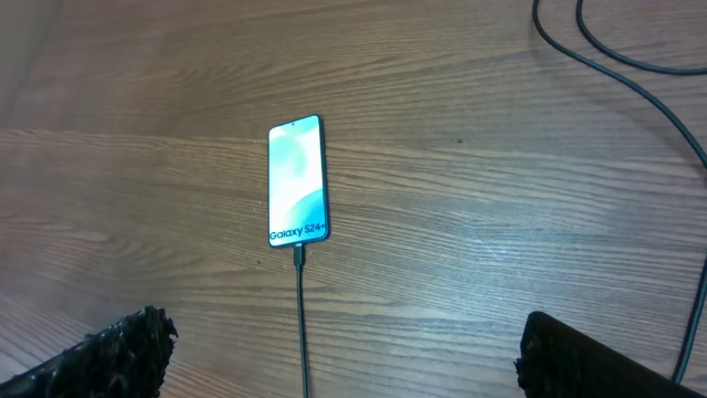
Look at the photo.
### How far from the camera would you say the spot at pixel (517, 17) is, in mm?
About 394 mm

### Which one is closer to the lens, the spot at pixel (52, 336) or the spot at pixel (394, 339), in this image?
The spot at pixel (394, 339)

### I want the one farther from the camera, the spot at pixel (514, 294) or the spot at pixel (20, 164).
The spot at pixel (20, 164)

### How far into the scene is the spot at pixel (262, 364), counting from the camera, in mm?
About 377 mm

### Tell me how far into the scene the spot at pixel (133, 39) sits, measured from the camera. Report lengths in mm.
About 671 mm

### Distance from the spot at pixel (394, 339) to the spot at pixel (20, 164), in mm?
About 780 mm

### Could you work out the distance between the spot at pixel (517, 17) and the spot at pixel (133, 39), in mm?
About 665 mm

